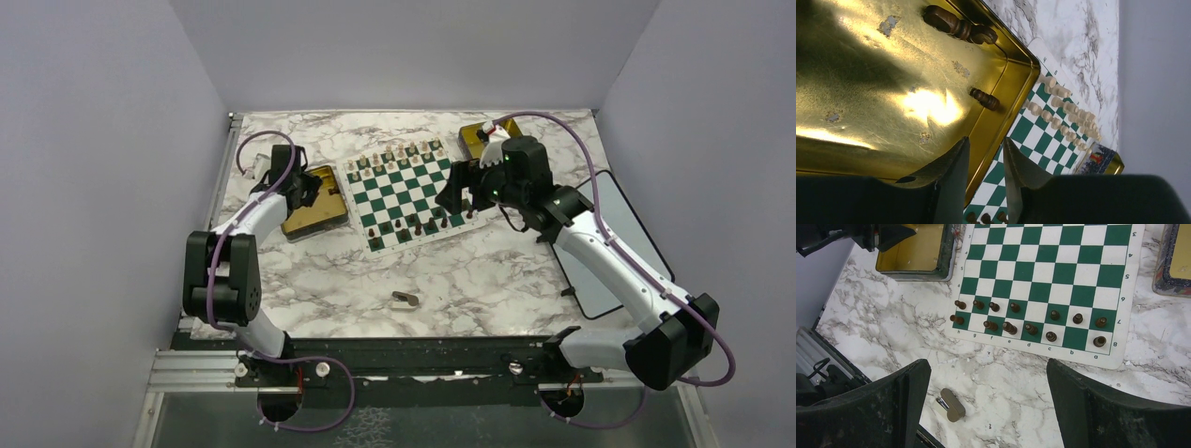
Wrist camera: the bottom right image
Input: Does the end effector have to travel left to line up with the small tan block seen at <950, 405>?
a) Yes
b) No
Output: a
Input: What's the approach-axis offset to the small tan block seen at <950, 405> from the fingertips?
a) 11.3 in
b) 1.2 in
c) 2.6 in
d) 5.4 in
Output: c
